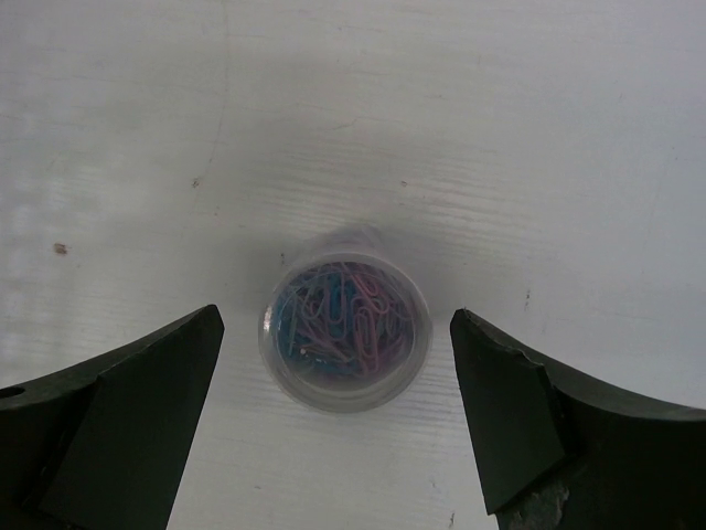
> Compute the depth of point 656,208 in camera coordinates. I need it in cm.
18.3 cm.
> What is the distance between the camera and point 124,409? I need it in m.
0.089 m.
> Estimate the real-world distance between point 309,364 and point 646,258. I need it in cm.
15.2 cm.
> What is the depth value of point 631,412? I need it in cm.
6.4 cm.
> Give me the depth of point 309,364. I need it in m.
0.172 m.
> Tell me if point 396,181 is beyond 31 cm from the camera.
Nope.
